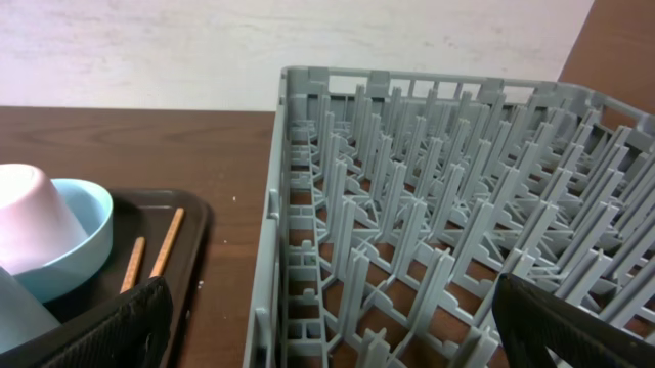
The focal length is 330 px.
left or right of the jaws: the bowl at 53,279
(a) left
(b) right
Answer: a
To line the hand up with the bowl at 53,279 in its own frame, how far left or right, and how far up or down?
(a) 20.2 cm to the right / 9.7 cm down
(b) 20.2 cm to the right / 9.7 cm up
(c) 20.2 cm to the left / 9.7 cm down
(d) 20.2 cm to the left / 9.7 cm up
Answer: c
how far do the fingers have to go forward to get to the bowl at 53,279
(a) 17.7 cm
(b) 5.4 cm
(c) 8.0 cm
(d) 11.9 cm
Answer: d
